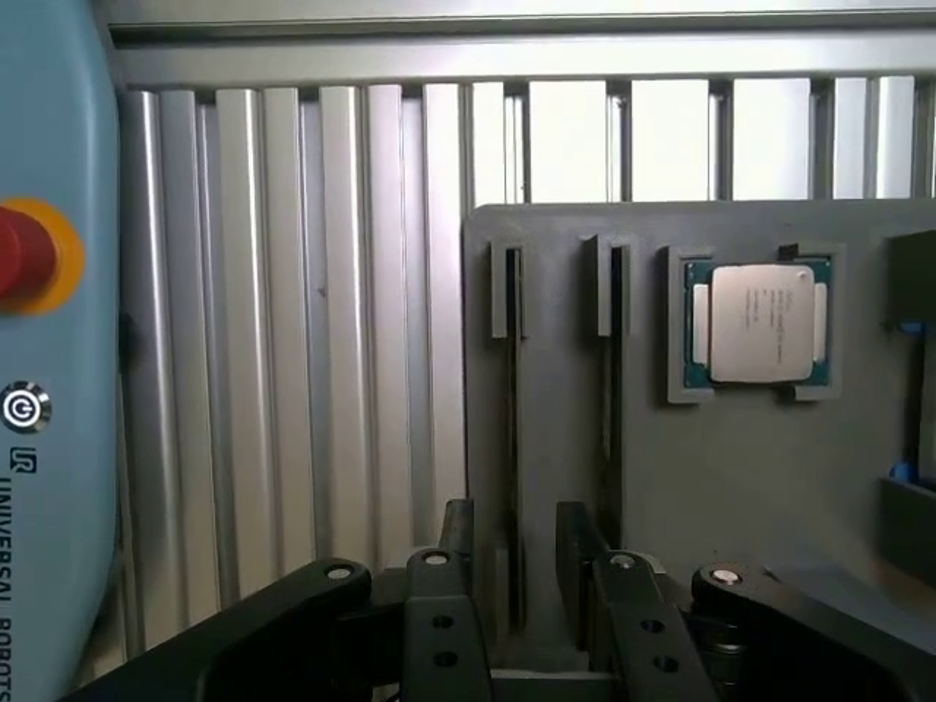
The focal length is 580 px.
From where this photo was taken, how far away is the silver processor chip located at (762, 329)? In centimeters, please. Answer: 20.7 centimeters.
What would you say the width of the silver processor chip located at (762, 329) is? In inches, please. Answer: 1.5 inches.
